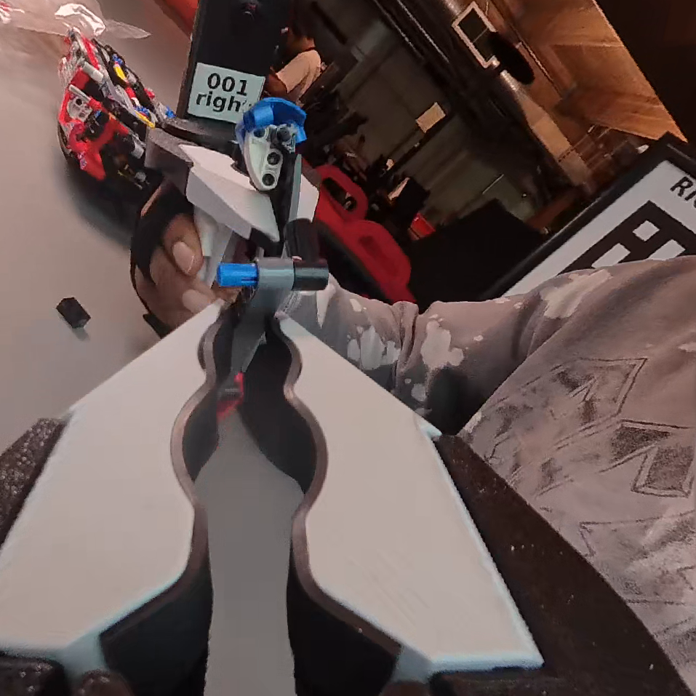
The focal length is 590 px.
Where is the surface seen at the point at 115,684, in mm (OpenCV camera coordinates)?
(-24, 34, 55)

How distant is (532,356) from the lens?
451 mm

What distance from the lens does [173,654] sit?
68mm

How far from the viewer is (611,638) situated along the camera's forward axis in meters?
0.07

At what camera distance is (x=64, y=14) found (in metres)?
0.50

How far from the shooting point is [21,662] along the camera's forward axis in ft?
0.18

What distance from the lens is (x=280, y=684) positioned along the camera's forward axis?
0.25 meters

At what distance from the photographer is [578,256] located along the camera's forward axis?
31.93 inches

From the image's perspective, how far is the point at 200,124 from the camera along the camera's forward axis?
324 millimetres

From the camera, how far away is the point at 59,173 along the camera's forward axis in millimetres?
432
